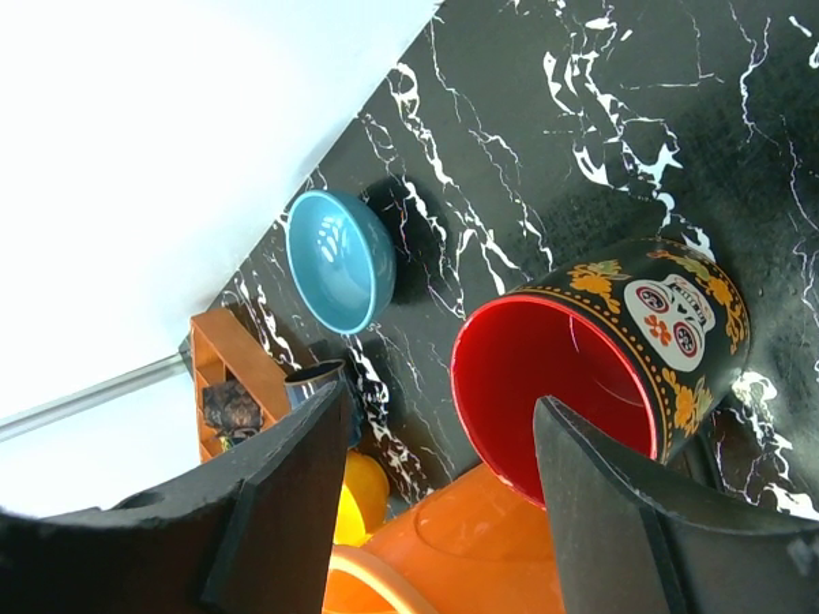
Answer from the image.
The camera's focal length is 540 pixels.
<question>Would the horizontal pixel coordinate of the centre be larger than that of the mug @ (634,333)?</question>
<answer>no</answer>
<question>Drag the mug horizontally toward the nearest side edge of the frame. Which of its sides is at the front, left or right?</question>
<answer>right</answer>
